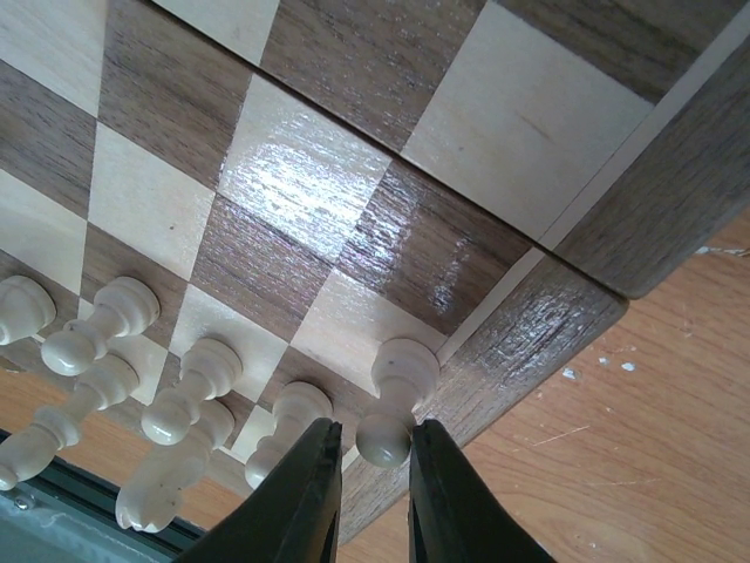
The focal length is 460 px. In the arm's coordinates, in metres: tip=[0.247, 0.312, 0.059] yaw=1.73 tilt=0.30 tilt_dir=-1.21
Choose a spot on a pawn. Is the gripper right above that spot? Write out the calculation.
Pawn: at (125, 307)
Going straight down, the gripper lands at: (381, 435)
Error right in the image ~ -0.073 m
Error up in the image ~ 0.011 m
Image right, in the arm's axes = (cos(yaw), sin(yaw)) = (cos(1.73), sin(1.73)) = (-0.159, 0.987)
Image up, in the arm's axes = (-sin(yaw), cos(yaw)) = (-0.987, -0.159)
Move = error right * image right + error up * image up = -0.073 * (-0.159, 0.987) + 0.011 * (-0.987, -0.159) = (0.001, -0.074) m
New position = tip + move = (0.247, 0.312) + (0.001, -0.074) = (0.248, 0.238) m
Distance to move = sqrt(0.001**2 + (-0.074)**2) = 0.074 m
Lined up (within 0.02 m)? 0.074 >= 0.02, so no
